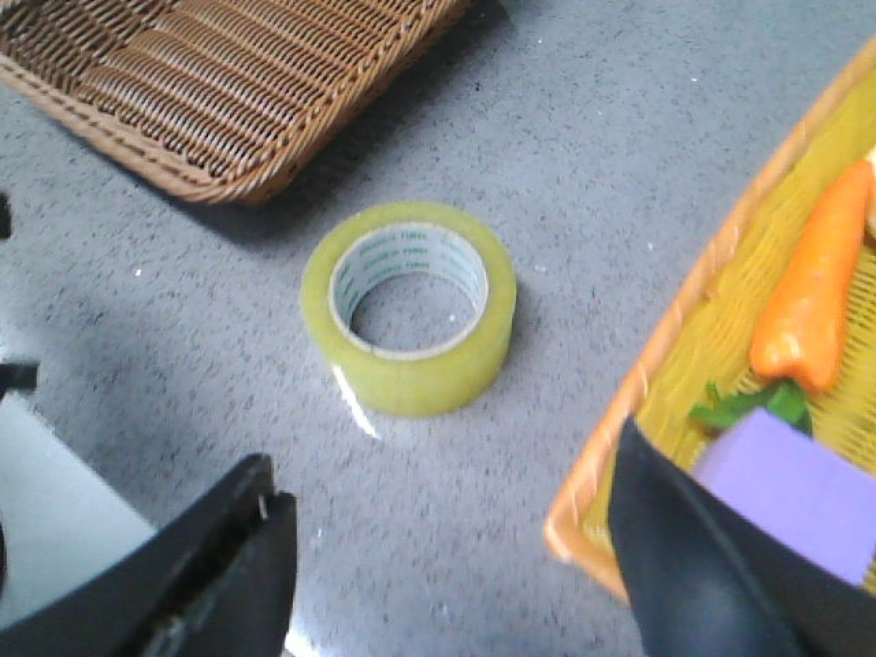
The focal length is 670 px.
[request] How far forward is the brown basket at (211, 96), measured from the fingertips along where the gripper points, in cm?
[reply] approx. 37.9 centimetres
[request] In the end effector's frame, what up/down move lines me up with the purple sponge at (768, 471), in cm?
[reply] down by 8.1 centimetres
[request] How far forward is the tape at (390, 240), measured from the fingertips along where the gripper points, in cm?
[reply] approx. 26.2 centimetres
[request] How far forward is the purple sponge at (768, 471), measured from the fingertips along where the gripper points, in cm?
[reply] approx. 13.1 centimetres
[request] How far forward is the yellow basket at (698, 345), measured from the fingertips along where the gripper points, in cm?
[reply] approx. 20.0 centimetres
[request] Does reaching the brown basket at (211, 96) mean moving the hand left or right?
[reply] left
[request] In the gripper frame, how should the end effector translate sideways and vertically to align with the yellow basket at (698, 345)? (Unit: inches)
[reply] right by 4.8 inches, down by 2.3 inches
